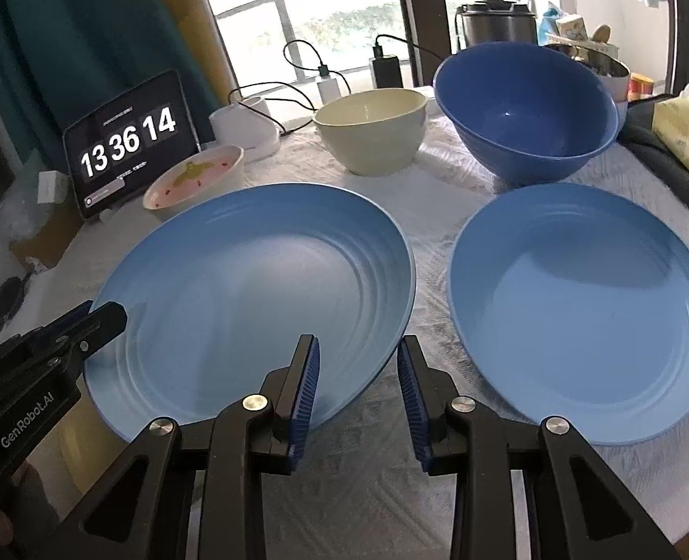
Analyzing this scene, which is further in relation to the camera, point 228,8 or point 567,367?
point 228,8

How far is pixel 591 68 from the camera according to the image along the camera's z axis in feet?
0.744

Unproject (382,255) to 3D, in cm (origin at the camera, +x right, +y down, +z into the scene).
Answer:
(2.1, -1.3, 17.1)

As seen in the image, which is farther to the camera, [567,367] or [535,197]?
[535,197]

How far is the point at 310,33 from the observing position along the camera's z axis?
1471 mm

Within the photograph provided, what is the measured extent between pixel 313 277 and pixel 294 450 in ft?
0.412

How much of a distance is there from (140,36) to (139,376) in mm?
507

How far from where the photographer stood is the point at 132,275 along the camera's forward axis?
181 millimetres

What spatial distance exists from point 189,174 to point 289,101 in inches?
9.19

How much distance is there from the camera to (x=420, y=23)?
1.340ft

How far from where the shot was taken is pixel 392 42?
60.50 inches

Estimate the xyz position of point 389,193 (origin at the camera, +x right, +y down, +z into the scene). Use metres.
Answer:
(0.042, -0.079, 0.284)

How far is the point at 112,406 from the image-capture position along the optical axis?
116mm

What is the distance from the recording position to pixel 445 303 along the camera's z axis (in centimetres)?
19.2

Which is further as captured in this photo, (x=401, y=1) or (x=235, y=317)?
(x=401, y=1)

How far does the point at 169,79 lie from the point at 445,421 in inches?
22.04

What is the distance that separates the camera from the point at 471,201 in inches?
9.90
